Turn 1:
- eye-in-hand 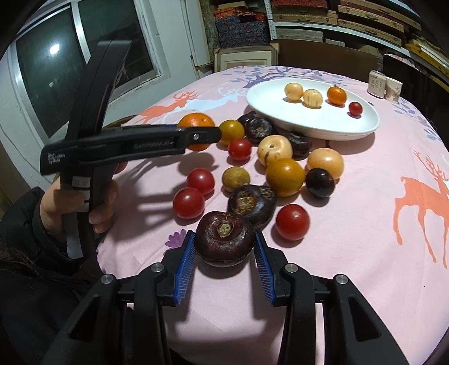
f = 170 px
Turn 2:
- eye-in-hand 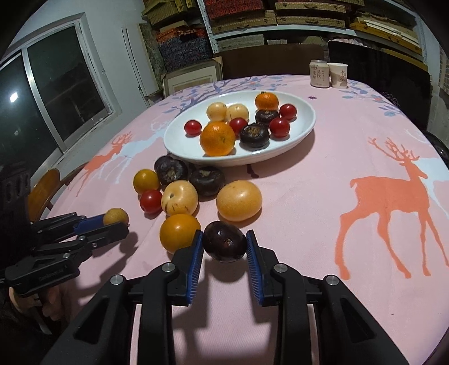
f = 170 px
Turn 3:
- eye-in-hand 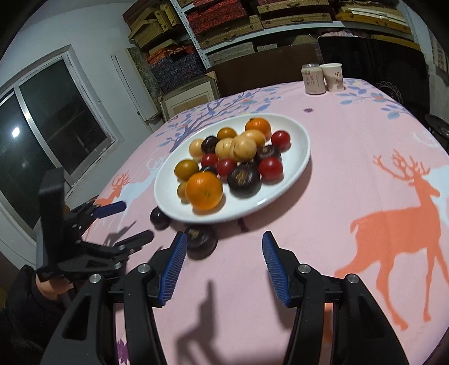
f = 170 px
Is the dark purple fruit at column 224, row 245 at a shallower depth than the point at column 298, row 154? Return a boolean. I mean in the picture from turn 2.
true

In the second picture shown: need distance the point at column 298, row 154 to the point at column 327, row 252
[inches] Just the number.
5.4

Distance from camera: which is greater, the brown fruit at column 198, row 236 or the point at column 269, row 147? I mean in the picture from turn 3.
point at column 269, row 147

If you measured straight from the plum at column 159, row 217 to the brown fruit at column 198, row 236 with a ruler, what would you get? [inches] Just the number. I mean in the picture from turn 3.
3.3

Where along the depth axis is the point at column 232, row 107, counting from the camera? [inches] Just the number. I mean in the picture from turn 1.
13.5

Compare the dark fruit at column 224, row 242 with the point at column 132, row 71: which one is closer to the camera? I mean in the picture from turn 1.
dark fruit at column 224, row 242

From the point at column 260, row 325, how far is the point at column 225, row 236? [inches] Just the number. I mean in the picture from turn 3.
4.2

